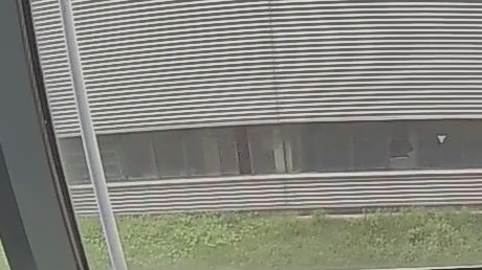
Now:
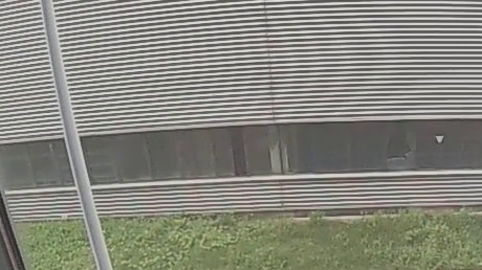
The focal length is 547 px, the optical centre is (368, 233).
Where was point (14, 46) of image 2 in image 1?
[77, 32]
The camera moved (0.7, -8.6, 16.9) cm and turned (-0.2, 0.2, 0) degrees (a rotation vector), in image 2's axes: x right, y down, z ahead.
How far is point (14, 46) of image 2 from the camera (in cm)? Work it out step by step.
In image 1: (77, 32)
Lens distortion: too large to triangulate
Depth ≈ 73.1 cm
